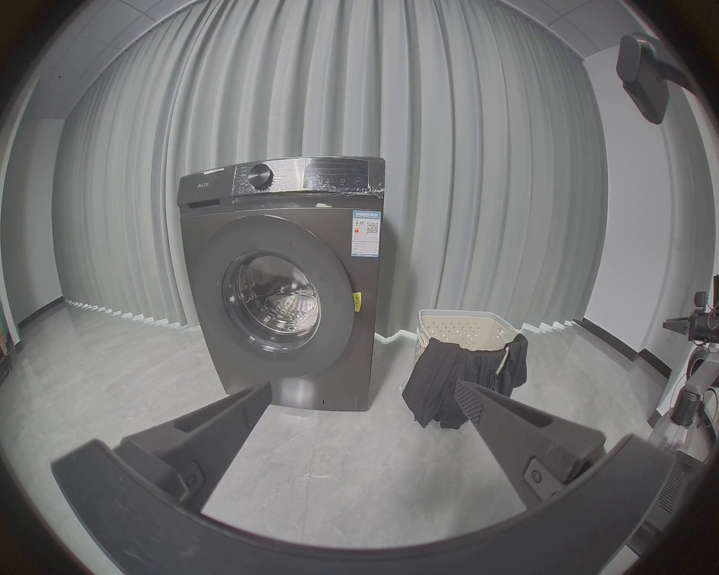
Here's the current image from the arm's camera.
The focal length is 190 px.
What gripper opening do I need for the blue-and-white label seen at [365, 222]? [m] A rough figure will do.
0.07m

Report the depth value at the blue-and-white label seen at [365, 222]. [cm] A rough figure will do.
45cm

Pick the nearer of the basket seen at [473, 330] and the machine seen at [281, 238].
the machine

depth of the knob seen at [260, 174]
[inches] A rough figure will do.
15in

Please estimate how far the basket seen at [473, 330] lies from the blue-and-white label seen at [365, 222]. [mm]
706mm

